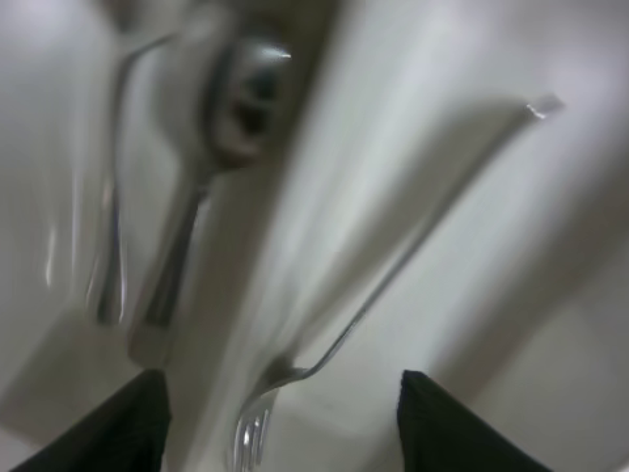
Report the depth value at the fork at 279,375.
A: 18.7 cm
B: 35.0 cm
A
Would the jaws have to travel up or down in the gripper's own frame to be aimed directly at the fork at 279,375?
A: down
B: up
A
